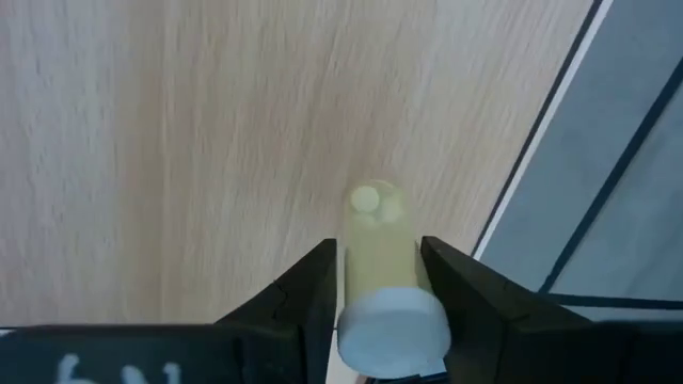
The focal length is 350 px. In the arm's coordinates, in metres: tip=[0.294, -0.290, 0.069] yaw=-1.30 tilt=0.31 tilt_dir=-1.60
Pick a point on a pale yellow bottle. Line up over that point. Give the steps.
Pale yellow bottle: pixel (392, 334)
Where the gripper would land: (379, 253)
Offset right in the image ≈ -0.010 m (as if seen from straight overhead; perspective puts the point's pixel right of the landing spot)
Offset up in the image ≈ 0.003 m
Image right, in the arm's axes = (cos(yaw), sin(yaw)) = (cos(-1.30), sin(-1.30)) = (0.267, -0.964)
Image up, in the arm's axes = (-sin(yaw), cos(yaw)) = (0.964, 0.267)
Move = offset right * image right + offset up * image up = -0.010 * (0.267, -0.964) + 0.003 * (0.964, 0.267) = (0.000, 0.010) m
Goal = tip + move = (0.294, -0.290) + (0.000, 0.010) = (0.294, -0.280) m
Length of the move = sqrt(0.000^2 + 0.010^2) = 0.010 m
Already lined up (within 0.02 m)? 0.010 < 0.02, so yes
